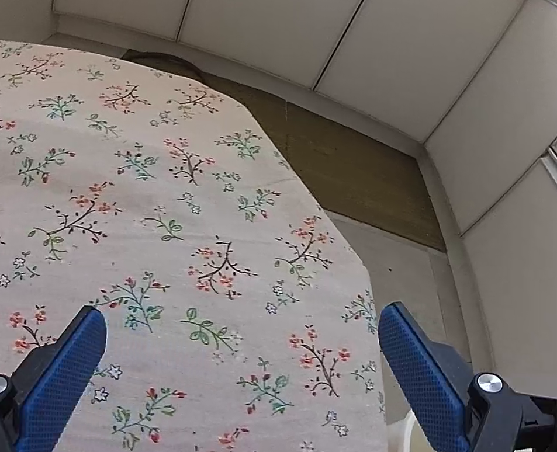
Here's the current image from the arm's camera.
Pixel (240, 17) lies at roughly 80 cm from the camera.
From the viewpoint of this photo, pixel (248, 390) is 23 cm away.
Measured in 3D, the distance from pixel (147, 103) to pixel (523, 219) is 73 cm.
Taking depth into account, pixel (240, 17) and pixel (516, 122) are 73 cm apart.
